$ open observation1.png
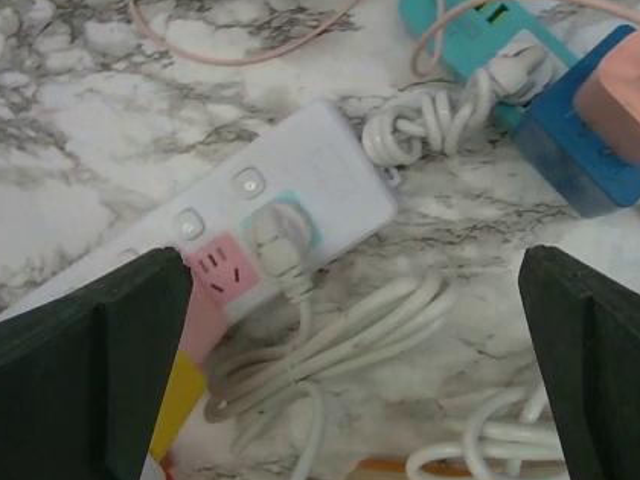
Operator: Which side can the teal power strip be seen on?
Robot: Right.
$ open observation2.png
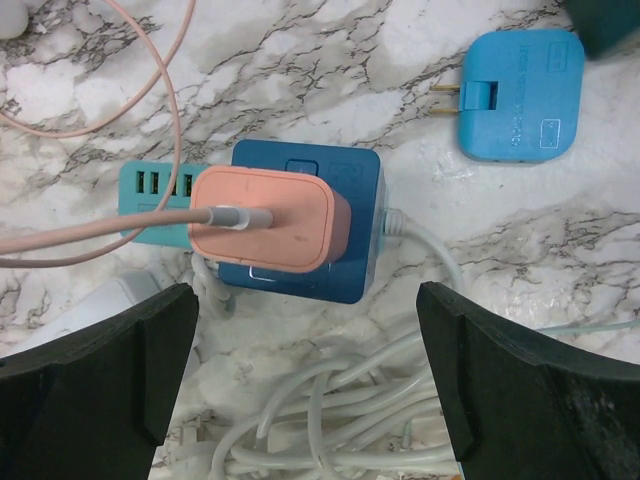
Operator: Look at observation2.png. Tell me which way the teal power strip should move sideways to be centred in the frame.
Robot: Right.
